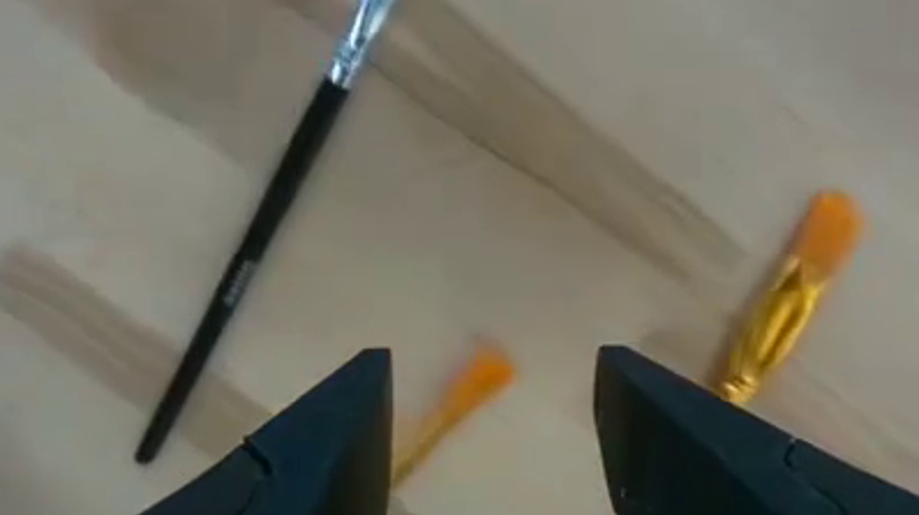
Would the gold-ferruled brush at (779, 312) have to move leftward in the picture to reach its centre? yes
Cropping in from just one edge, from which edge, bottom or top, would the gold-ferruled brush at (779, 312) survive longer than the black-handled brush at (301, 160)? top
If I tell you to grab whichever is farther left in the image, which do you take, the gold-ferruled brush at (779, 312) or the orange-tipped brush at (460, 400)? the orange-tipped brush
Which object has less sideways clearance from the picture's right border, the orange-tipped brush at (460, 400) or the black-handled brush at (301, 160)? the orange-tipped brush
